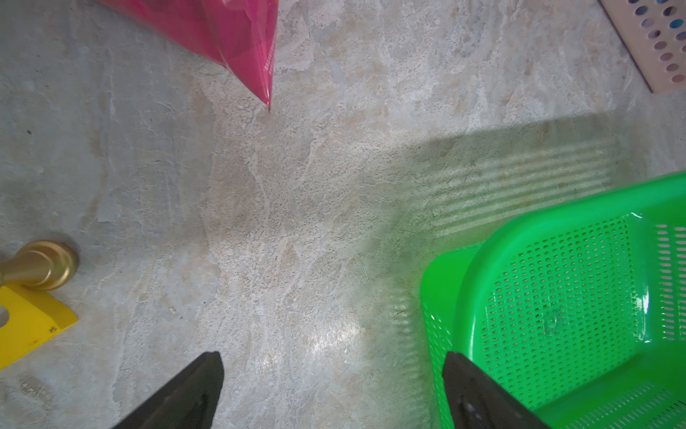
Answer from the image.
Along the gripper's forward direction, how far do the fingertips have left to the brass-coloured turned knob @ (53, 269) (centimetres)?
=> 5.9 cm
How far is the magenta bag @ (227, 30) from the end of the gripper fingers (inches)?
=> 5.7 in
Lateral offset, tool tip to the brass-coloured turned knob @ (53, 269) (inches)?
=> left: 6.9 in
